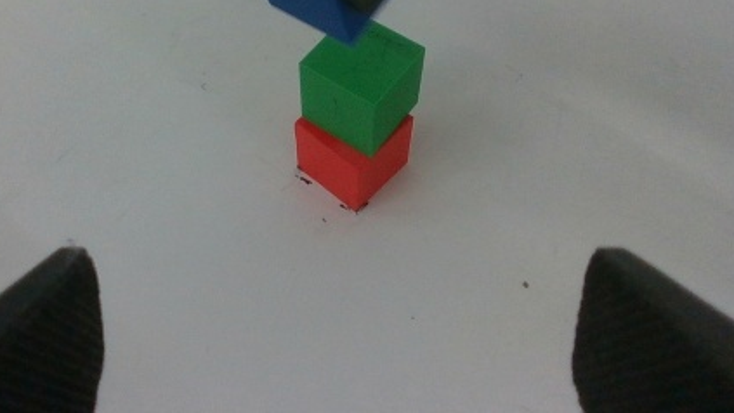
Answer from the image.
From the tips of the fingers, how far forward along the approach axis is the green cube at (360, 80)? (Unit: m)

Something like 0.284 metres.

The green cube at (360, 80) sits on which side of the fingers, left or right?

That's right.

